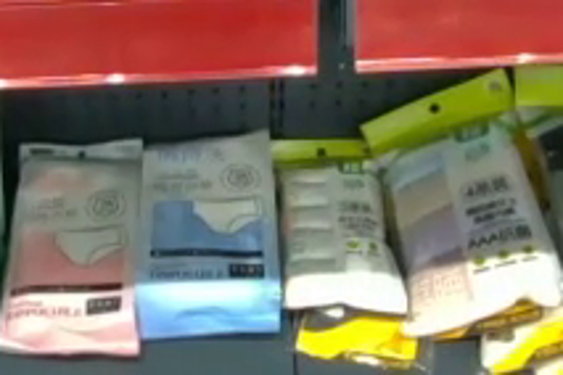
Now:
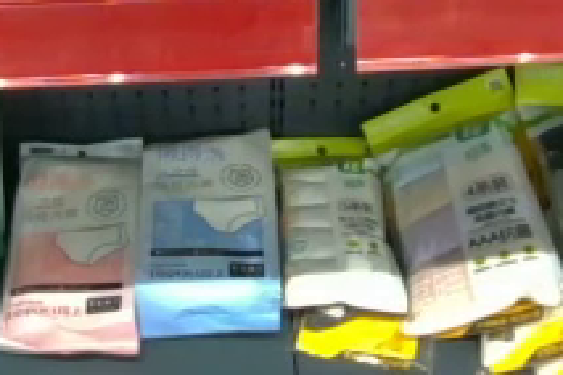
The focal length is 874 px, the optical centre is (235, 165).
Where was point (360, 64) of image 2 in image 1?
[360, 65]
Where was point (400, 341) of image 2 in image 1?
[400, 342]
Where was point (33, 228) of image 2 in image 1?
[32, 229]
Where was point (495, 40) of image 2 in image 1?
[495, 41]
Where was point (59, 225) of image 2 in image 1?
[59, 226]
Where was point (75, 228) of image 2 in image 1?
[75, 229]
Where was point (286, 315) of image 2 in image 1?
[286, 316]
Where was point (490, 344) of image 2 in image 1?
[489, 345]
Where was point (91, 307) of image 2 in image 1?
[91, 308]
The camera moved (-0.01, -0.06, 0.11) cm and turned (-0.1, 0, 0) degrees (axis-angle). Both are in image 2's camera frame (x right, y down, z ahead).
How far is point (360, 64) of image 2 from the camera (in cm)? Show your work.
Same point in image 1: (360, 65)
Lens distortion: small
Without the rotation = (360, 65) rotated by (0.1, 0, 0) degrees = (360, 63)
Parallax in y = 63 - 64 = -1 px, too small to triangulate
Estimated depth ≈ 36.6 cm
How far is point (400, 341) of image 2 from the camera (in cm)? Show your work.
Same point in image 1: (400, 342)
Lens distortion: small
Without the rotation = (400, 342) rotated by (0.1, 0, 0) degrees = (400, 340)
Parallax in y = 340 - 341 = -1 px, too small to triangulate
Estimated depth ≈ 68.9 cm
